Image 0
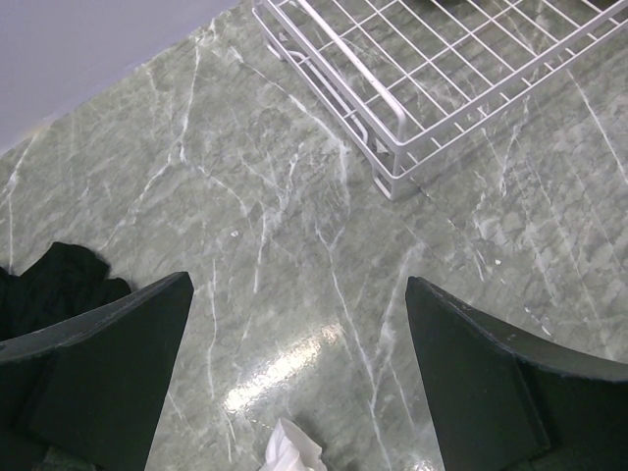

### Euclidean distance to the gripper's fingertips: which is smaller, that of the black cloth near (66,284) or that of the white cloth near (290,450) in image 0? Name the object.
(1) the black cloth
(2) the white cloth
2

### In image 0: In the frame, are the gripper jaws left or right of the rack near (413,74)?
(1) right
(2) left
2

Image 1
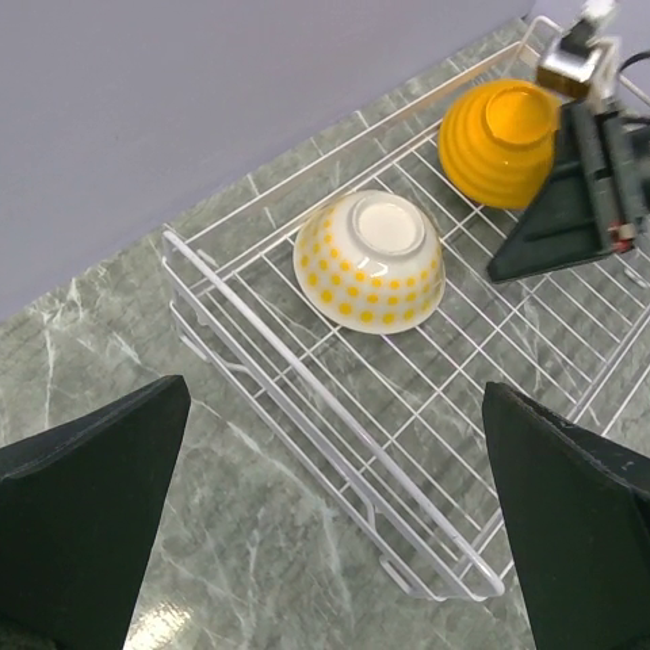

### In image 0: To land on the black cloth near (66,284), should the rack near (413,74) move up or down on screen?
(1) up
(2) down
2

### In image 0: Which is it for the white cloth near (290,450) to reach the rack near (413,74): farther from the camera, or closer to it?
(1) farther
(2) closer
1

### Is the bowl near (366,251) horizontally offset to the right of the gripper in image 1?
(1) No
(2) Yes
2

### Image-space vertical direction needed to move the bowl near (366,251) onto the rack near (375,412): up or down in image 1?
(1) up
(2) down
2

